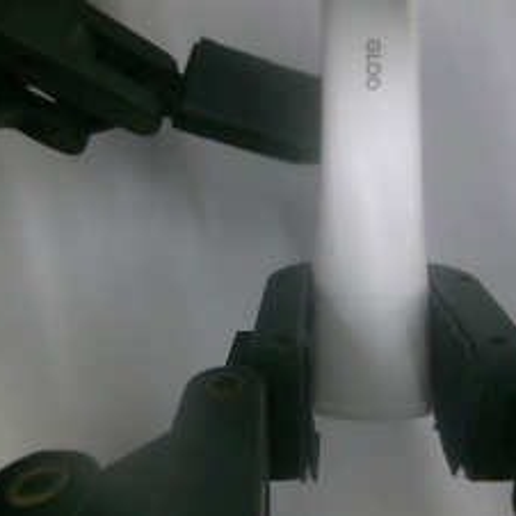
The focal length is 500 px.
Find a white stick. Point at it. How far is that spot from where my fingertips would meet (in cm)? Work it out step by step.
Where the fingertips would meet: pixel (362, 311), depth ≈ 11.2 cm
White stick: pixel (368, 263), depth ≈ 8.1 cm
Forward = object depth - fingertip depth = 8.1 - 11.2 = -3.1 cm
Right of the fingertips ≈ -0.1 cm
Down from the fingertips ≈ -1.0 cm
Total distance = sqrt(forward^2 + right^2 + down^2) = sqrt((-3.1)^2 + (-0.1)^2 + (-1.0)^2) = 3.3 cm
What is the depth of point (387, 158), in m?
0.083
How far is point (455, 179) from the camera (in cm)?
15.7
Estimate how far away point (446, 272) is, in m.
0.094
